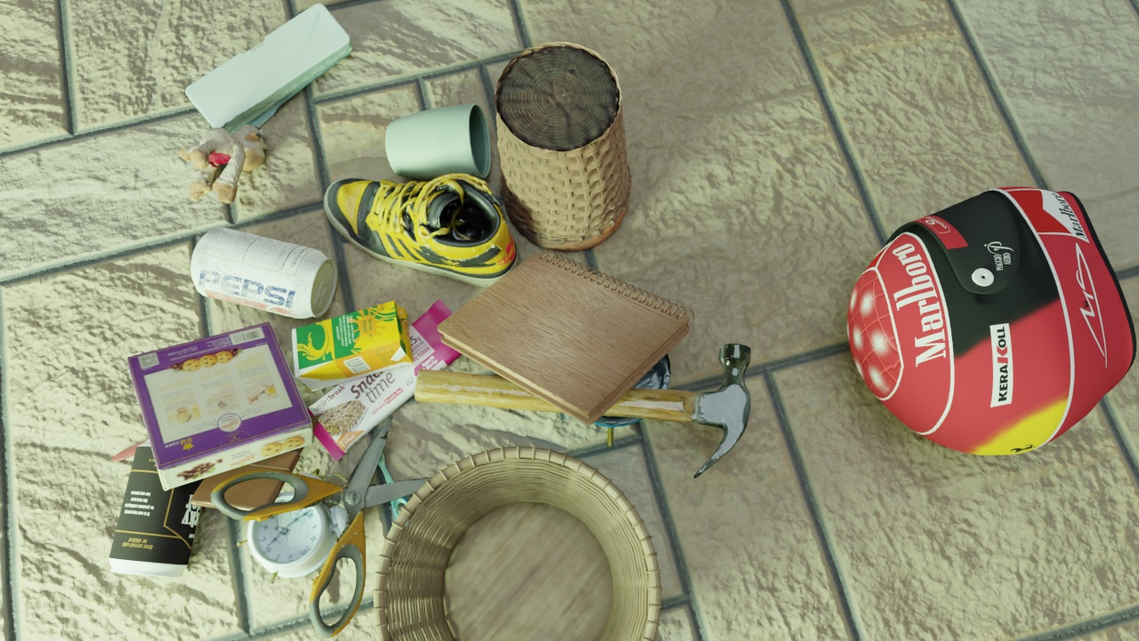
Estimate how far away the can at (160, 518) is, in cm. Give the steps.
Edge pixels: (148, 444), (116, 573)
Actual size across the line of sight ≈ 13.2 cm
Apparent size = √((148 − 116)² + (573 − 444)²) = 133 px
Focal length ≈ 820 px
Depth = focal length × actual size / apparent size = 820 × 13.2 / 133 = 81.4 cm
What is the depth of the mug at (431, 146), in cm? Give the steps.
Edge pixels: (384, 141), (490, 141)
Actual size across the line of sight ≈ 12.2 cm
Apparent size = 490 − 384 = 106 px
Depth = focal length × actual size / apparent size = 820 × 12.2 / 106 = 94.4 cm
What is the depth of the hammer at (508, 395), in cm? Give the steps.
Edge pixels: (415, 400), (747, 368)
Actual size across the line of sight ≈ 33.1 cm
Apparent size = √((747 − 415)² + (400 − 368)²) = 334 px
Depth = focal length × actual size / apparent size = 820 × 33.1 / 334 = 81.3 cm
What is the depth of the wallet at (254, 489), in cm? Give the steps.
Edge pixels: (191, 499), (295, 466)
Actual size across the line of sight ≈ 11.1 cm
Apparent size = √((295 − 191)² + (499 − 466)²) = 109 px
Depth = focal length × actual size / apparent size = 820 × 11.1 / 109 = 83.5 cm
